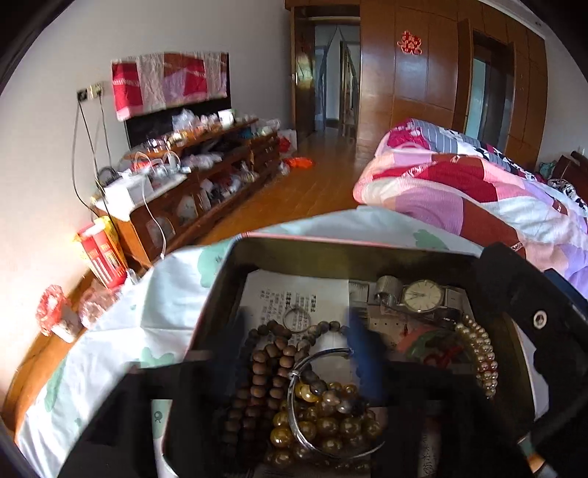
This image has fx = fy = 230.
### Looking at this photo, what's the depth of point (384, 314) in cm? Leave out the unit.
16

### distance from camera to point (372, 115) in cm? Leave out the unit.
232

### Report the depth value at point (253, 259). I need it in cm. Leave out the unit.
17

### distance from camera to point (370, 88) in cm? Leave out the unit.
210

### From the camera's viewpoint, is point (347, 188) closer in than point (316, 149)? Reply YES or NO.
YES

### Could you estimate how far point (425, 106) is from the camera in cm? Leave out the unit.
194

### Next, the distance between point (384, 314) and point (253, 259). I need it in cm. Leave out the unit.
11

